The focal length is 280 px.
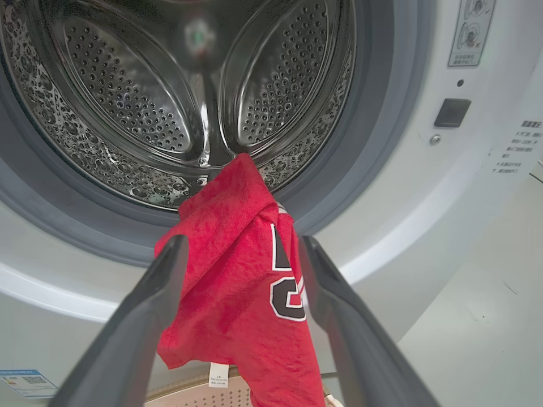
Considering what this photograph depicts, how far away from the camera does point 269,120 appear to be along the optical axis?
1.839 ft

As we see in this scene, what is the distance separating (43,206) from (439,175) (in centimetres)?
31.9

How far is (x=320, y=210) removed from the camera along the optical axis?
0.241 metres

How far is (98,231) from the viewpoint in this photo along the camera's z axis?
22.7 cm

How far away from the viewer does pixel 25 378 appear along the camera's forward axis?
0.335m

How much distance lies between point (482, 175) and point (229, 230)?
199 millimetres

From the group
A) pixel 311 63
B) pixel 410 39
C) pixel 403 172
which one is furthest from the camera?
pixel 311 63

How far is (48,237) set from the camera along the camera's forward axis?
21.6 centimetres

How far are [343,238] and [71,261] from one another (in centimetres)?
25.7

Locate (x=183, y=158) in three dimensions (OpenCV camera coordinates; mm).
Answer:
(-178, -89, 549)

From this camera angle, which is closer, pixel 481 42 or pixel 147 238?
pixel 481 42

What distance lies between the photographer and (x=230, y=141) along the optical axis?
56.1 cm

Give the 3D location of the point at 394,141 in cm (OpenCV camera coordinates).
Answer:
(8.8, -4.4, 20.7)

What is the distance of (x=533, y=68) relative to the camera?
18.1cm

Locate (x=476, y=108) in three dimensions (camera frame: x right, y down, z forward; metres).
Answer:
(0.142, -0.066, 0.202)

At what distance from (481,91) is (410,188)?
0.270ft

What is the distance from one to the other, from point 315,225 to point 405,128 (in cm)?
10.1

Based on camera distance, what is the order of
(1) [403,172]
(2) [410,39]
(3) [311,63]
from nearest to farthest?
(2) [410,39] → (1) [403,172] → (3) [311,63]

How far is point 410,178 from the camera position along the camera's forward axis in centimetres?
23.4

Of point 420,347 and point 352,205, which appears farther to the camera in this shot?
point 420,347

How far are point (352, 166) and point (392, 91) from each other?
0.190 ft

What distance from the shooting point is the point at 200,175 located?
551 millimetres
